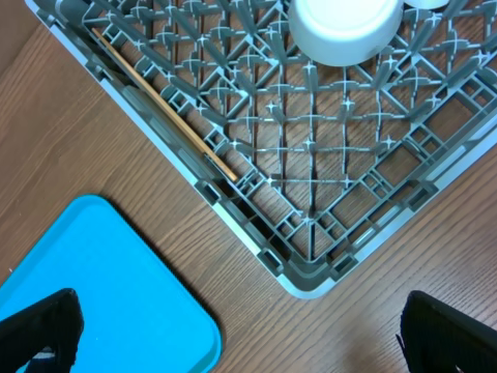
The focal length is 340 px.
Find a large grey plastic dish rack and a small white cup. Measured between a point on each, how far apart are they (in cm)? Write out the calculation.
Large grey plastic dish rack: pixel (311, 242), depth ≈ 40.0 cm
Small white cup: pixel (341, 29), depth ≈ 31.5 cm
Gap across the image ≈ 21.6 cm
Depth gap = 40.0 - 31.5 = 8.5 cm
Total distance = √(gap across the image² + depth gap²) = √(21.6² + 8.5²) = 23.2 cm
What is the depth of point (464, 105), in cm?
36.6
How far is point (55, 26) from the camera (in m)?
0.388
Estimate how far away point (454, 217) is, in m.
0.377
